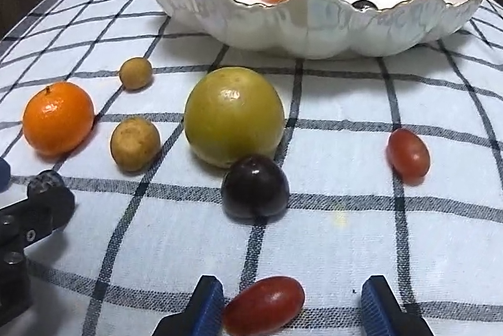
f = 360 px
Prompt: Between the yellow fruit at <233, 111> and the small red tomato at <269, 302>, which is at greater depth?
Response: the yellow fruit

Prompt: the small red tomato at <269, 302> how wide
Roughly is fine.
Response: 0.02m

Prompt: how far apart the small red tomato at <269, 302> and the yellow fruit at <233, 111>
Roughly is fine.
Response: 0.08m

